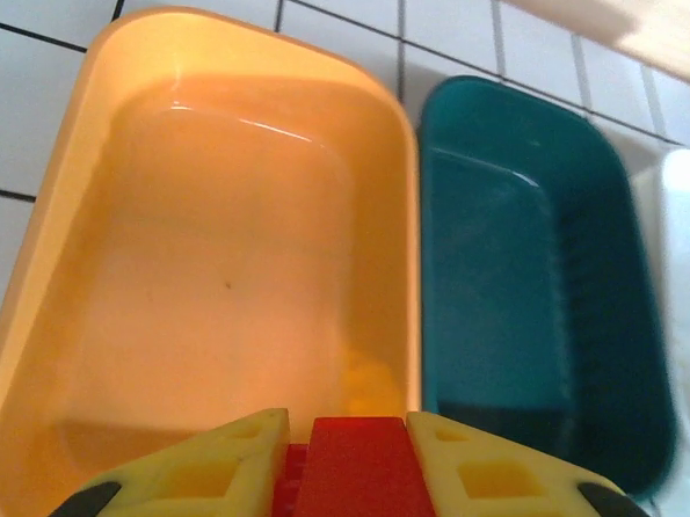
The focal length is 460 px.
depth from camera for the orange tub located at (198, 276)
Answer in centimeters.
Estimated at 24.5 centimeters.
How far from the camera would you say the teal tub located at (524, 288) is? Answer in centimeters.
It's roughly 32.9 centimeters from the lens.
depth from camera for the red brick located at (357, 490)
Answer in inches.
2.7 inches, roughly.
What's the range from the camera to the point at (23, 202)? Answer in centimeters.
Close to 22.9 centimeters.
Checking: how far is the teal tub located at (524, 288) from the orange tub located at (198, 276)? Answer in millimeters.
~224 millimeters
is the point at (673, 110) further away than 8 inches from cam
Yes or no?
yes
